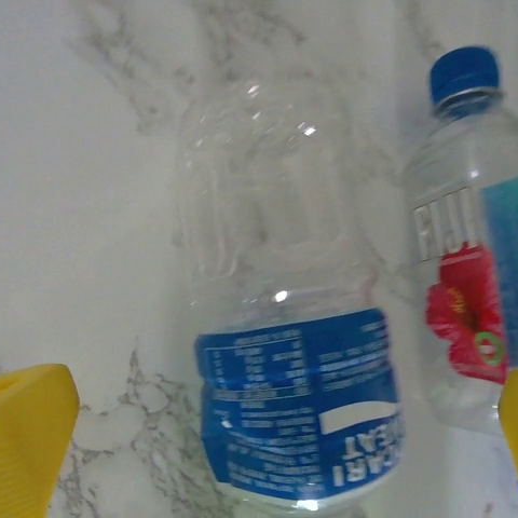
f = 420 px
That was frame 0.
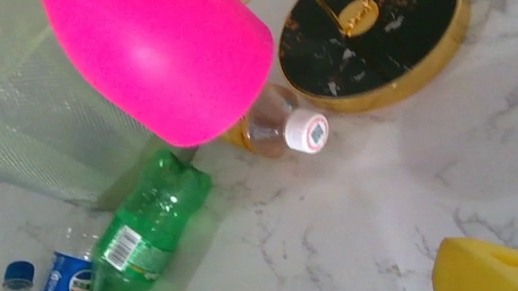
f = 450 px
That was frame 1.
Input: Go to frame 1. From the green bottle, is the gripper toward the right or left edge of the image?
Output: Right
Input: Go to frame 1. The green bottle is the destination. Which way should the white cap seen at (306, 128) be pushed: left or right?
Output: Left
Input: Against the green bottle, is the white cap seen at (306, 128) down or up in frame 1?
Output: Up
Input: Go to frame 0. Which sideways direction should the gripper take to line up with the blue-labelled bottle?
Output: Right
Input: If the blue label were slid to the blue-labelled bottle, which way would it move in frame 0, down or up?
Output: Up
